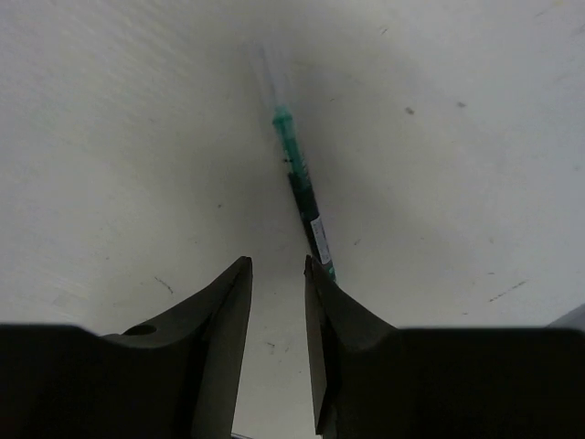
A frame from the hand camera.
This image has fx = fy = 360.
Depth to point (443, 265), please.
21 centimetres

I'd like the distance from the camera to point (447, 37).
14 centimetres

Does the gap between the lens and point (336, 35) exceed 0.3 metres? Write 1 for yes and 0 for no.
0

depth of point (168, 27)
13 centimetres

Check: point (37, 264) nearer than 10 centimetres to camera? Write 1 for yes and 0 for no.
0

